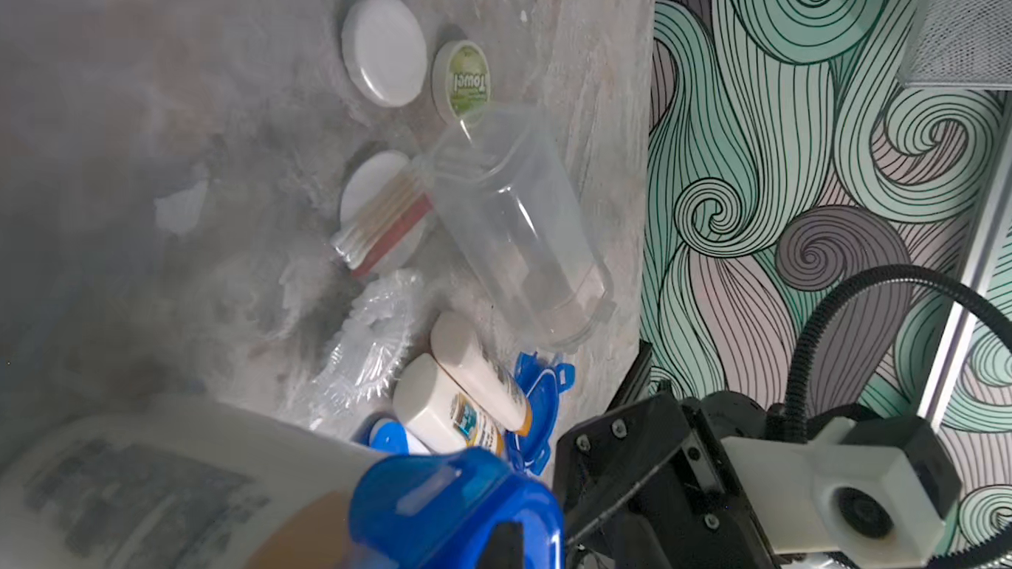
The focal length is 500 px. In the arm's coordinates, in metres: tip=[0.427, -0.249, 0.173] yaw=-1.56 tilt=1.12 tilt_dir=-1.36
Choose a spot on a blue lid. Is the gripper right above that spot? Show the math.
Blue lid: pixel (427, 505)
Spot straight below the gripper: (459, 490)
Gap right in the picture ≈ -0.006 m
Gap up in the picture ≈ 0.000 m
Picture right, in the arm's axes = (cos(yaw), sin(yaw)) = (cos(-1.56), sin(-1.56)) = (0.011, -1.000)
Picture up, in the arm's axes = (-sin(yaw), cos(yaw)) = (1.000, 0.011)
Move = gap right × picture right + gap up × picture up = -0.006 × (0.011, -1.000) + 0.000 × (1.000, 0.011) = (0.000, 0.006) m
Target = tip + move = (0.427, -0.249) + (0.000, 0.006) = (0.427, -0.243) m
Length of the move = √(0.000² + 0.006²) = 0.006 m
Lined up (within 0.02 m)? 0.006 < 0.02, so yes
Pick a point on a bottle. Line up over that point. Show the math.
Bottle: pixel (457, 347)
Spot straight below the gripper: (459, 490)
Gap right in the picture ≈ 0.146 m
Gap up in the picture ≈ -0.062 m, after correcting for the viewing angle (in raw pixels, the point is above the landing spot)
Picture right, in the arm's axes = (cos(yaw), sin(yaw)) = (cos(-1.56), sin(-1.56)) = (0.011, -1.000)
Picture up, in the arm's axes = (-sin(yaw), cos(yaw)) = (1.000, 0.011)
Move = gap right × picture right + gap up × picture up = 0.146 × (0.011, -1.000) + (-0.062) × (1.000, 0.011) = (-0.060, -0.147) m
Target = tip + move = (0.427, -0.249) + (-0.060, -0.147) = (0.367, -0.396) m
Length of the move = √((-0.060)² + (-0.147)²) = 0.159 m
Lined up already (within 0.02 m)? 0.159 ≥ 0.02, so no
